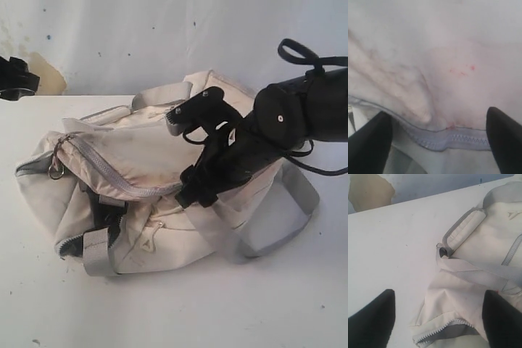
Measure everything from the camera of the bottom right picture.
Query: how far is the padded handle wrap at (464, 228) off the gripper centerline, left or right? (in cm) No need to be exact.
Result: The lateral offset of the padded handle wrap at (464, 228) from the gripper fingertips is 6 cm to the right.
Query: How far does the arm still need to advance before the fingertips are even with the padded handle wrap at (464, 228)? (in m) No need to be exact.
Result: Along the gripper's pointing direction, the padded handle wrap at (464, 228) lies ahead of the fingertips by 0.28 m.
